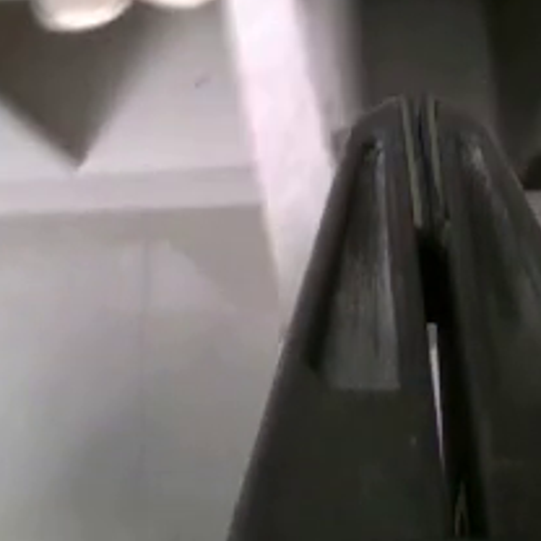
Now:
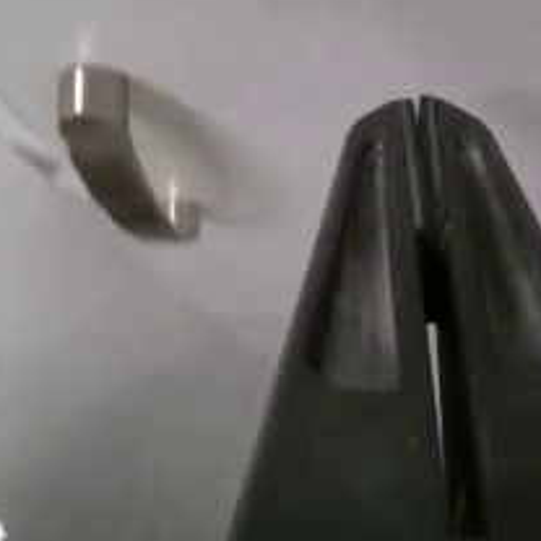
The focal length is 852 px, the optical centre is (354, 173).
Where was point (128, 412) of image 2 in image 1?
[33, 379]
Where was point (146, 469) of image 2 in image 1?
[69, 421]
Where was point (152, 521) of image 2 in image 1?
[91, 463]
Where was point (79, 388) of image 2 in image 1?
out of view
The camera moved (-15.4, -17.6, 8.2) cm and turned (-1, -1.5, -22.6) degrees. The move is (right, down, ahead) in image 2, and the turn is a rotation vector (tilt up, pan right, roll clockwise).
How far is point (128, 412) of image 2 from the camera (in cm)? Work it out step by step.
In image 1: (33, 379)
Lens distortion: small
With the camera's turn undone = (33, 379) rotated by (1, 1.5, 22.6) degrees = (8, 229)
Shift in y = 229 - 412 = -183 px
Pixels from centre = 229 - 173 = 56 px
Depth = (focal length × move down - pixels from centre × move ahead) / shift = (852 × (-17.6) - 56 × 8.2) / (-183) = (-14995.2 - 459.2) / (-183) = -15454.4 / (-183) = 84.5 cm
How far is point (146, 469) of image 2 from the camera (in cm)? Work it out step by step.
In image 1: (69, 421)
Lens distortion: small
With the camera's turn undone = (69, 421) rotated by (1, 1.5, 22.6) degrees = (25, 281)
Shift in y = 281 - 469 = -188 px
Pixels from centre = 281 - 173 = 108 px
Depth = (focal length × move down - pixels from centre × move ahead) / shift = (852 × (-17.6) - 108 × 8.2) / (-188) = (-14995.2 - 885.6) / (-188) = -15880.8 / (-188) = 84.5 cm
